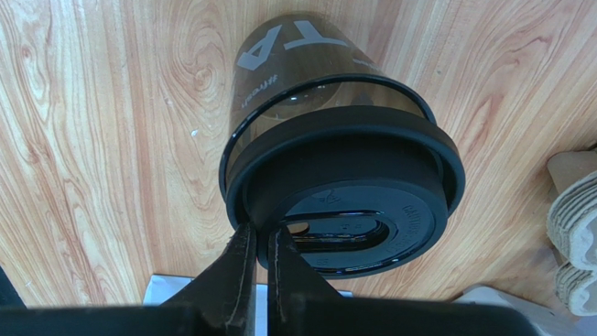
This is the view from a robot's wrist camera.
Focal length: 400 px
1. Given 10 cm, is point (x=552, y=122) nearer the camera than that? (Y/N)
N
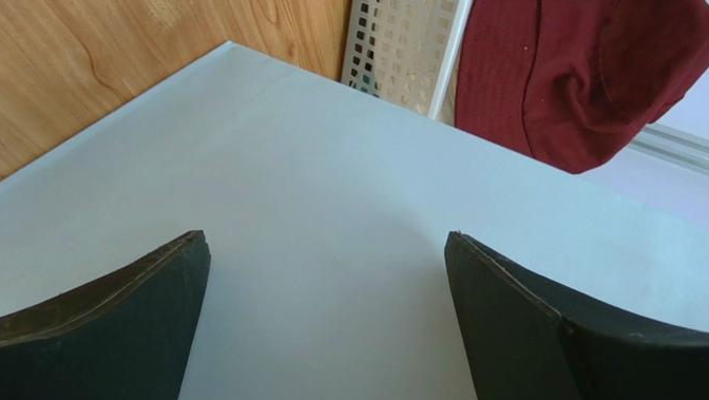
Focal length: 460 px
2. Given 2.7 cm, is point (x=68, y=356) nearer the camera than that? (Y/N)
N
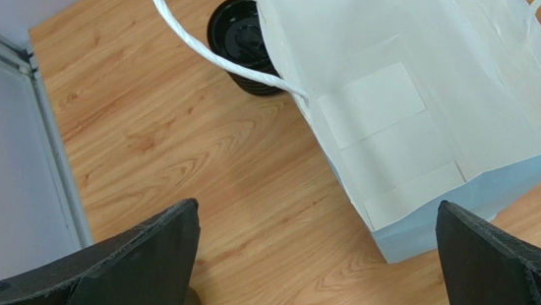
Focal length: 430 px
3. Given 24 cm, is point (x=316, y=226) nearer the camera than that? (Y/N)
N
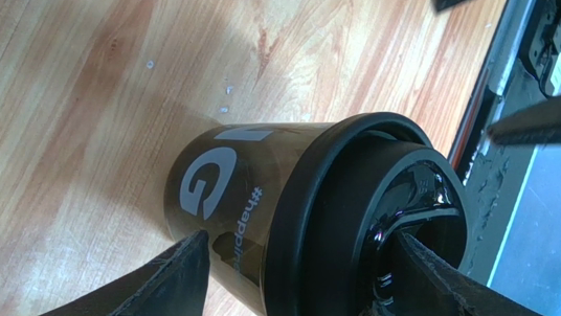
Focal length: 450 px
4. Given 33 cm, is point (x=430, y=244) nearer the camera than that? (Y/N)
Y
